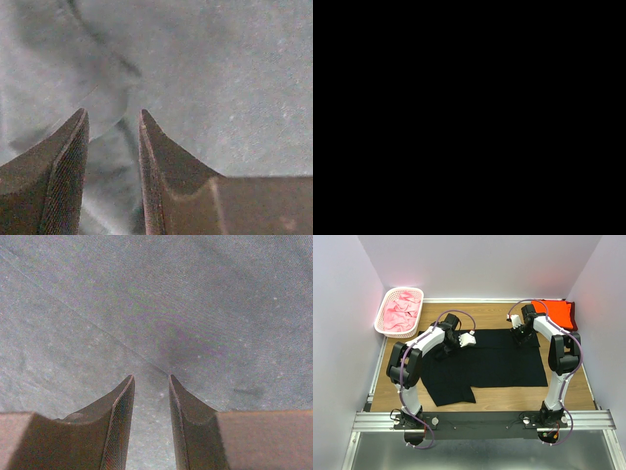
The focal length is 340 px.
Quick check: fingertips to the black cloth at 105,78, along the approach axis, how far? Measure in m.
I'd say 0.032 m.
